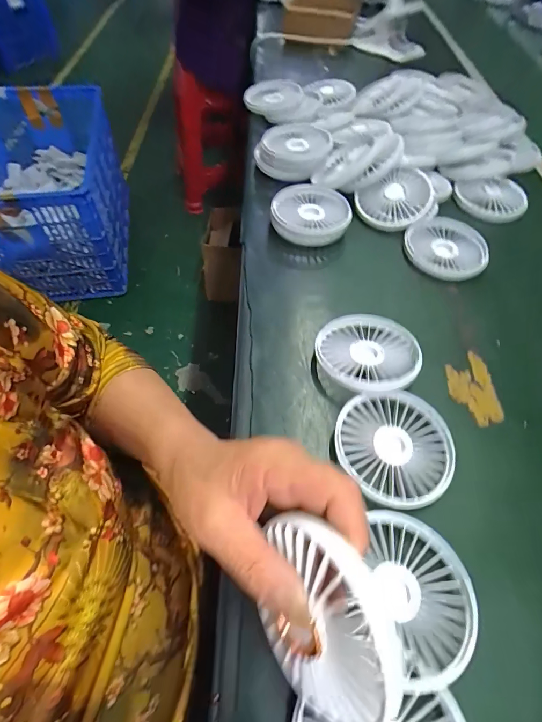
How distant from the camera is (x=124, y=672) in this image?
232mm

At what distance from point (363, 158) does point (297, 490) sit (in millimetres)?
422

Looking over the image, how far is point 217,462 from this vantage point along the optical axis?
192 mm

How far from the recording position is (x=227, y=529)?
0.169 m

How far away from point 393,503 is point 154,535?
18.8cm

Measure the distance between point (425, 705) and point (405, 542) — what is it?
8.1 cm

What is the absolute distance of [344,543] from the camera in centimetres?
15.7

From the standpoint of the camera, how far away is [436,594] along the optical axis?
0.221m

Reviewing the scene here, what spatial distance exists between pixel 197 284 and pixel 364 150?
904 mm

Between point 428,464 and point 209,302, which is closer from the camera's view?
point 428,464

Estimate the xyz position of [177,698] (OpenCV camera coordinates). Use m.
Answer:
(-0.070, 0.253, 0.271)

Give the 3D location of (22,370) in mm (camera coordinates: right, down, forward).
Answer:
(-137, 5, 199)

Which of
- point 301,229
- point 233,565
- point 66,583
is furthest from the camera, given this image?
point 301,229

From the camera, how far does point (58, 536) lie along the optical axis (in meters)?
0.182

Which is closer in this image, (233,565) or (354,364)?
(233,565)

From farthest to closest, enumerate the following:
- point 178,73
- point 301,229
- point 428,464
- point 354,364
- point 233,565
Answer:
point 178,73 > point 301,229 > point 354,364 > point 428,464 > point 233,565

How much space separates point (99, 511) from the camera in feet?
0.694

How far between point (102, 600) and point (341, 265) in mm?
374

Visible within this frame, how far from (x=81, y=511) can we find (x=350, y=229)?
38.4 cm

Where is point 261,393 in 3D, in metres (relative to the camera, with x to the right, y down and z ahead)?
(-0.008, 0.029, 0.314)

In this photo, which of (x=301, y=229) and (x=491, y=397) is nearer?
(x=491, y=397)

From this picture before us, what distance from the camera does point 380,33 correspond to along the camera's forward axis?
0.765 meters

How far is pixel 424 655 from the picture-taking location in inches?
7.97
